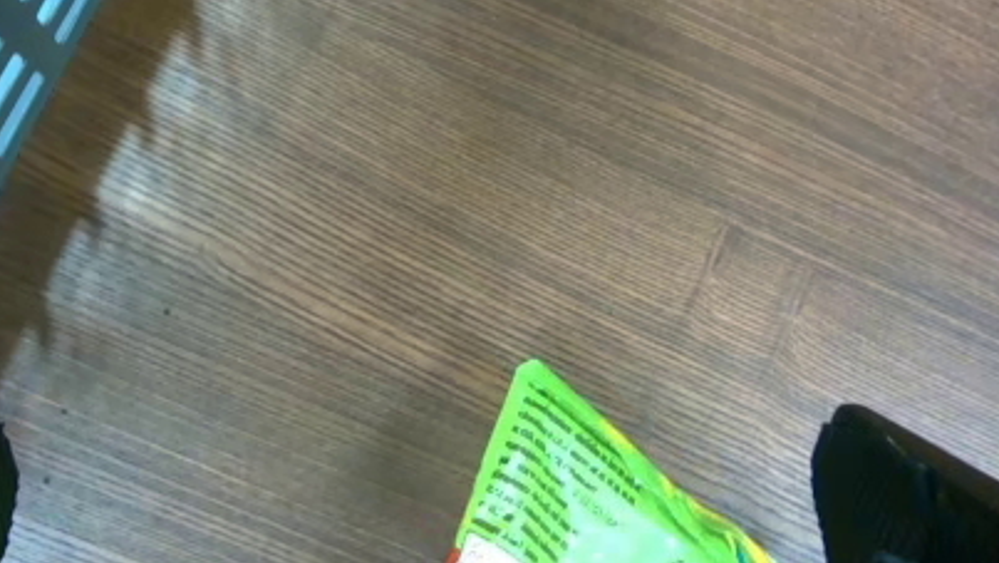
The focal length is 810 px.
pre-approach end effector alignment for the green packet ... 0.052 m to the right; 0.140 m down.
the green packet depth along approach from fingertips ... 0.103 m.
